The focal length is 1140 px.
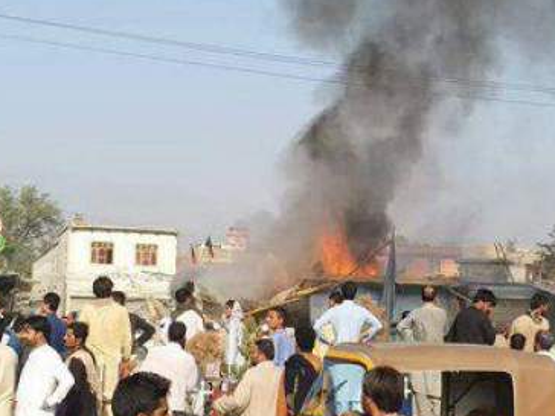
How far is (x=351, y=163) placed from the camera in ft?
118

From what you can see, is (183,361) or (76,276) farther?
(76,276)

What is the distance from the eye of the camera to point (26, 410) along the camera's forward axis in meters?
10.1

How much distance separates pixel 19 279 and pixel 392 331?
17975 millimetres

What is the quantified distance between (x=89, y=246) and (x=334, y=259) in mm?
16435

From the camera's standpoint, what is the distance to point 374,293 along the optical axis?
28.2 metres

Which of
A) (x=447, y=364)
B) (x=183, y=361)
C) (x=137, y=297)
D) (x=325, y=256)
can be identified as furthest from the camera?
(x=137, y=297)

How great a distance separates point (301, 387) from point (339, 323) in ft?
6.25

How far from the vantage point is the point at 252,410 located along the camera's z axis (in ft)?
33.6

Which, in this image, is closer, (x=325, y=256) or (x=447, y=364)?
(x=447, y=364)

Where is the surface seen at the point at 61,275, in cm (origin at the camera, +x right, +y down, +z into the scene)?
(-915, 286, 4900)

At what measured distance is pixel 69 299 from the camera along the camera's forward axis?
153 feet

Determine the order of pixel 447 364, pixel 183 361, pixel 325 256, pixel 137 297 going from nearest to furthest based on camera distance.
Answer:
1. pixel 447 364
2. pixel 183 361
3. pixel 325 256
4. pixel 137 297

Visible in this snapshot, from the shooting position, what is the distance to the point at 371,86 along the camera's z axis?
35.8 meters

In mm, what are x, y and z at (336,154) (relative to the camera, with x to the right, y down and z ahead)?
(1870, -1696, 36349)

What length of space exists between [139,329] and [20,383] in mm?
6775

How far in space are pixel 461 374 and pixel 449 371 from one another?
0.87 metres

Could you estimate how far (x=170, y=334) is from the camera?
1188 cm

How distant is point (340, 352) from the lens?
9264 mm

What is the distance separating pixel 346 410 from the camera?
9.02m

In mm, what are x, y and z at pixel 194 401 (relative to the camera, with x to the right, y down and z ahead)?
(-870, 2031, 11990)

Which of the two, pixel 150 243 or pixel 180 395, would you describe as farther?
pixel 150 243

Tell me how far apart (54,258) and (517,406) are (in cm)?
4415
